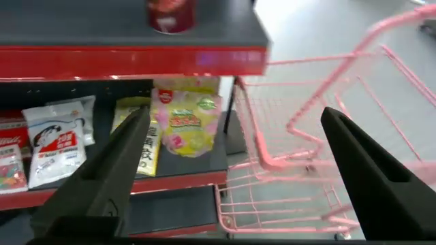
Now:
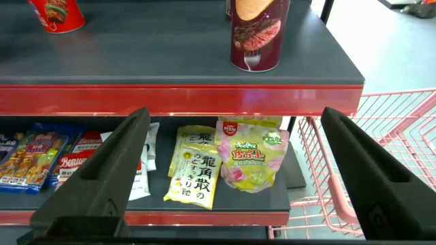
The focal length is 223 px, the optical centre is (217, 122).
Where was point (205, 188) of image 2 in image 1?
[147, 156]
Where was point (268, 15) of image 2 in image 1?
out of view
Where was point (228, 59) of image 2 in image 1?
[144, 21]
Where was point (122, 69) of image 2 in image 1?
[24, 30]
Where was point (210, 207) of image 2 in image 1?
[153, 174]
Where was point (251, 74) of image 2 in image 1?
[167, 36]
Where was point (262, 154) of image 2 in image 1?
[198, 120]
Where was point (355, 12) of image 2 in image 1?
out of view
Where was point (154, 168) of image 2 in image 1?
[92, 142]
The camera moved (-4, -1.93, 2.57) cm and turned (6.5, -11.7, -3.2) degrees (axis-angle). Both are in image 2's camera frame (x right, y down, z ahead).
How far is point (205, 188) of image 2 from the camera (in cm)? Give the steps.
In image 1: (147, 156)
Lens distortion: small
With the camera's turn undone = (147, 156) rotated by (-6.5, 11.7, 3.2) degrees = (191, 178)
Shift in x = 191 - 205 = -14 px
Pixels from centre = 191 - 217 = -26 px
Depth = (focal length · move right - pixels from centre · move ahead) / shift = (223 · (-4) - (-26) · 2.57) / (-14) = (-892 - (-66.82)) / (-14) = -825.18 / (-14) = 58.9 cm
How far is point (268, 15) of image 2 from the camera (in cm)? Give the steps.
In image 1: out of view, so can't triangulate
Depth ≈ 23.2 cm
